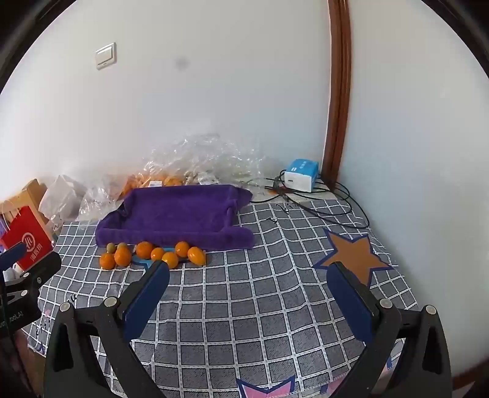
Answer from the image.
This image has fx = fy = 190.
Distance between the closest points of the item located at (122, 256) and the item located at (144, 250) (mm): 14
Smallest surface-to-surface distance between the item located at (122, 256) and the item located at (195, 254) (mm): 131
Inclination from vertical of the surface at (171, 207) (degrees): 90
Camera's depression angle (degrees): 33
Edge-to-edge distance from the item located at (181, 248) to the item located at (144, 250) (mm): 54
